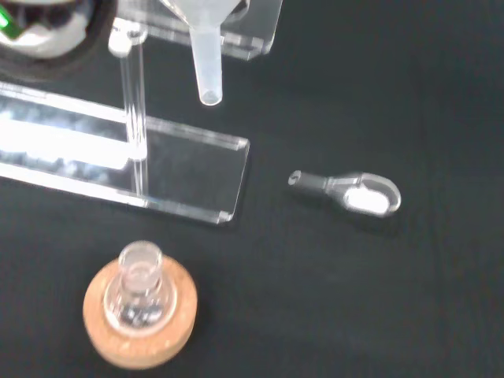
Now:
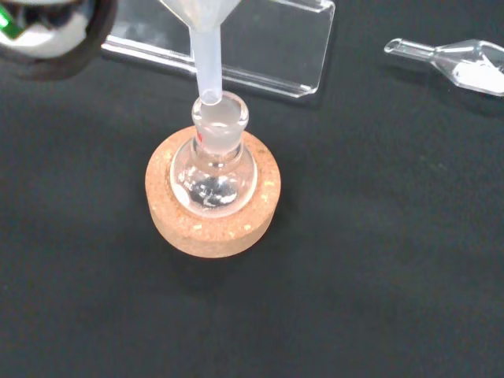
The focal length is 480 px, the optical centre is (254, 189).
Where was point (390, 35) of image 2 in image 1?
[294, 167]
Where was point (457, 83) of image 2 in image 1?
[346, 207]
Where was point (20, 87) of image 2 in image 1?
out of view
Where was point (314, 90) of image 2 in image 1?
[230, 216]
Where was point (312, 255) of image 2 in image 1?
[225, 362]
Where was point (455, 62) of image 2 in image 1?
[344, 190]
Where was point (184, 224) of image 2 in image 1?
[114, 343]
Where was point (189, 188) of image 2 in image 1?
[118, 314]
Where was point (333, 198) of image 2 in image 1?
[244, 310]
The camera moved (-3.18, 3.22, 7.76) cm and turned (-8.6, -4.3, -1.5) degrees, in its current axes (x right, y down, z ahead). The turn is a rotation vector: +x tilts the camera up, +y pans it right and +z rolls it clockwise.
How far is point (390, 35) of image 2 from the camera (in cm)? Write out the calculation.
Same point in image 1: (294, 167)
Lens distortion: small
With the camera's turn undone = (294, 167) rotated by (8.6, 4.3, 1.5) degrees = (333, 95)
Shift in y = 95 - 35 = 60 px
Pixels from centre = 95 - 189 = -94 px
Depth = (focal length * move down - pixels from centre * move ahead) / shift = (480 * 3.22 - (-94) * 7.76) / 60 = (1545.6 - (-729.44)) / 60 = 2275.04 / 60 = 37.9 cm
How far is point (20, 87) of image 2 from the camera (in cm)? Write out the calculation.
Same point in image 1: out of view, so can't triangulate
Estimated depth: about 32.6 cm
